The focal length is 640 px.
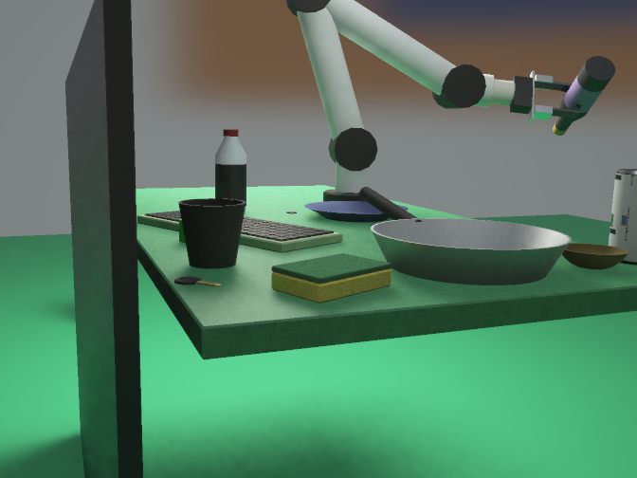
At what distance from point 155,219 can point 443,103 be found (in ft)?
2.37

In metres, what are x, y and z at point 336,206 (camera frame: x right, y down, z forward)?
(0.036, -0.067, 1.301)

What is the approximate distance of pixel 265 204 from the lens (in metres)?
1.42

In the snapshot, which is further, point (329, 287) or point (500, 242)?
point (500, 242)

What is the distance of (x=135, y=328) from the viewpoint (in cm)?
50.8

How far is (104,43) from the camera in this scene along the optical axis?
46.4cm

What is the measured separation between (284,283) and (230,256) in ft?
0.46

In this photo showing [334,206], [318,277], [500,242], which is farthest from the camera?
[334,206]

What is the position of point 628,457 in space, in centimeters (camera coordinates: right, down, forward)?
(82.9, 58.4, 173.4)

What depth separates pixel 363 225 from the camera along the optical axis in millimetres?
1141

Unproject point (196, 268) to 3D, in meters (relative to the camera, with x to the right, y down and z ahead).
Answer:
(-0.146, 0.036, 0.762)

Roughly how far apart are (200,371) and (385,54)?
1351 mm

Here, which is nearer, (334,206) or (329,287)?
(329,287)

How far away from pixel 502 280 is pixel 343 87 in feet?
2.38

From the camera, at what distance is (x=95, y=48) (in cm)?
55.3

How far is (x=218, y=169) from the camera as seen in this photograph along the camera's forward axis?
1.22 meters

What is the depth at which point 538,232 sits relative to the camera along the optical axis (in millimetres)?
848

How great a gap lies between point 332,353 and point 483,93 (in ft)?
4.41

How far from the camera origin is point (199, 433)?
5.847ft

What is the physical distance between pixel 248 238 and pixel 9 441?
1.22 meters

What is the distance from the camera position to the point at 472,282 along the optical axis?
71.4cm

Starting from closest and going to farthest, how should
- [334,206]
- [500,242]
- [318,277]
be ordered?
[318,277]
[500,242]
[334,206]
